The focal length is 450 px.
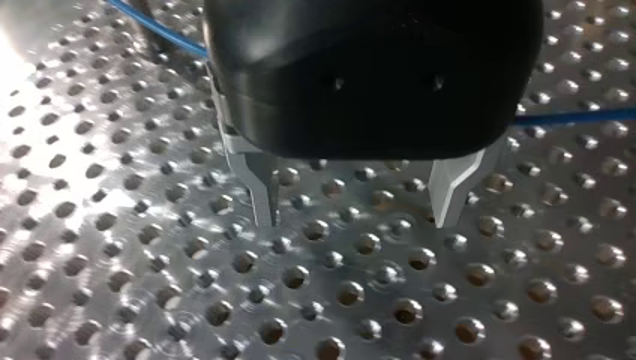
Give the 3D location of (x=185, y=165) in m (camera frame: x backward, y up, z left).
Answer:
(-0.195, 0.012, 0.059)

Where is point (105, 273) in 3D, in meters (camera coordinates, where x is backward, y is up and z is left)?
(-0.169, -0.029, 0.080)

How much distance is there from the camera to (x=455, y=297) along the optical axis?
0.155 m

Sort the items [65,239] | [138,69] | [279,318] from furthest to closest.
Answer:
1. [138,69]
2. [65,239]
3. [279,318]

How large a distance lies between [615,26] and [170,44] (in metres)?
0.222

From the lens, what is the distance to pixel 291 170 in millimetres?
189

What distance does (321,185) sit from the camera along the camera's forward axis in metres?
0.184

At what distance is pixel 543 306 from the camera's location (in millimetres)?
151

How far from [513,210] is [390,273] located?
54 mm

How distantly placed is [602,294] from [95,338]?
6.73 inches

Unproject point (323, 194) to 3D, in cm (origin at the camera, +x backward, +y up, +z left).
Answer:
(-18.1, 0.0, 0.0)

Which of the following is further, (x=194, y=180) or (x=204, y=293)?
(x=194, y=180)

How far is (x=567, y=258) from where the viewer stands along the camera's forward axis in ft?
0.522

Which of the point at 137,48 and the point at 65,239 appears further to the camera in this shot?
the point at 137,48

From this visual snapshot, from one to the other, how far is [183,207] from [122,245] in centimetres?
2.7

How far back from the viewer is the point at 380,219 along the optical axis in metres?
0.173

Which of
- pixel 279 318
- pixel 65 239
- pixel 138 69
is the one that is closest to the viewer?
pixel 279 318

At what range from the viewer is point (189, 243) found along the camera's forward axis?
17.4 centimetres

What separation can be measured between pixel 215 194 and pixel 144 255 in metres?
0.035

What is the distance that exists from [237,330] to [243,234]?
0.120 feet

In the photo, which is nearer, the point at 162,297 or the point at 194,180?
the point at 162,297

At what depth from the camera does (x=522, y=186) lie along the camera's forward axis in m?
0.176

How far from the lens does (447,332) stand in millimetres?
148
